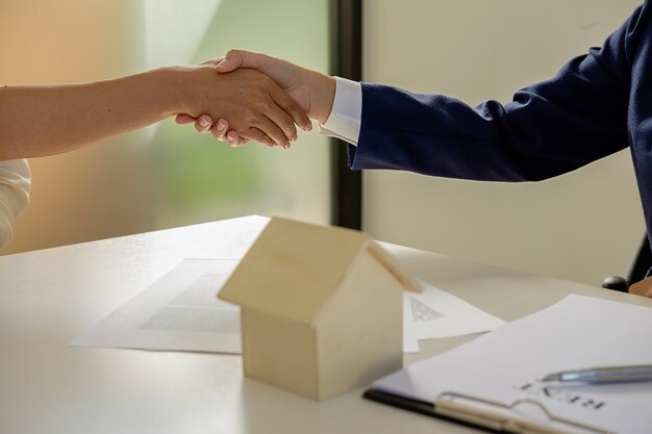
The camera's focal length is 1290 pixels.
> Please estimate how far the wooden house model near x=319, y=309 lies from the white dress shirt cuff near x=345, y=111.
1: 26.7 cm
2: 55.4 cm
2
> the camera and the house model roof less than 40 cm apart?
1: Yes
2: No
2
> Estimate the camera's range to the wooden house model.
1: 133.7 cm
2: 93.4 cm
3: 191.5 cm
2
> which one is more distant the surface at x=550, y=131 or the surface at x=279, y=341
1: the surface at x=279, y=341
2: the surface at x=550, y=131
2
